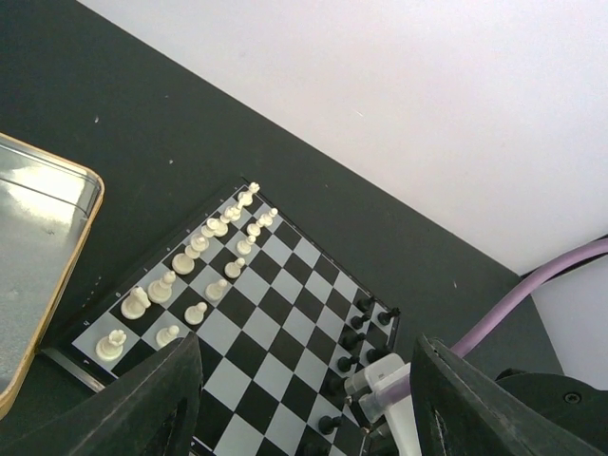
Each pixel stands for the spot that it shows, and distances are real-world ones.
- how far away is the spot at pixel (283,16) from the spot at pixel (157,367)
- 54.3 cm.
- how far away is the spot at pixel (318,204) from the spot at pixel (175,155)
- 21.3 cm.
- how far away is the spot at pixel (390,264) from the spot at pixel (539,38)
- 38.3 cm.
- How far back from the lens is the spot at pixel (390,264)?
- 57.6 cm.
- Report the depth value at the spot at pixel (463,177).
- 70.5 cm.
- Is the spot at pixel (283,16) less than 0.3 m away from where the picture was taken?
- Nope.
